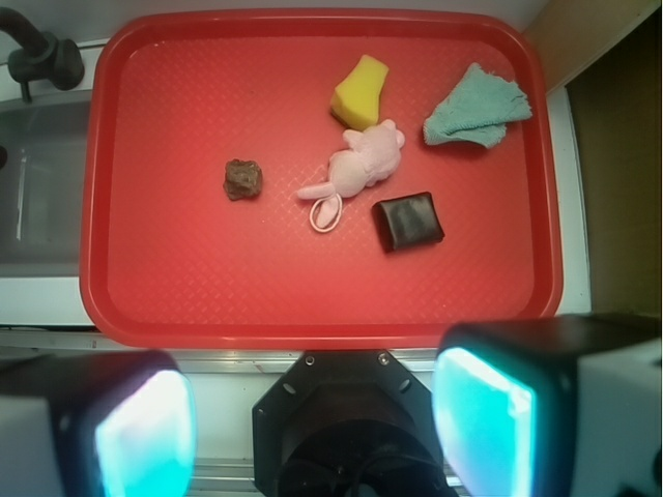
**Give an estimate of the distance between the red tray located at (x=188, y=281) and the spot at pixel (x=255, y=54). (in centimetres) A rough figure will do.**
22 centimetres.

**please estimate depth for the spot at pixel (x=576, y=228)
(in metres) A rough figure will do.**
0.31 metres.

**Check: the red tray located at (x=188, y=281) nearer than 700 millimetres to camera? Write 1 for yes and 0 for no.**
1

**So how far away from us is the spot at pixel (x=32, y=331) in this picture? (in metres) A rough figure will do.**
0.30 metres.

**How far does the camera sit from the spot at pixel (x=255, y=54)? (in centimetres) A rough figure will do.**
31 centimetres.

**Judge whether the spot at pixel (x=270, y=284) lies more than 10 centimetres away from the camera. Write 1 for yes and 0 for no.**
1

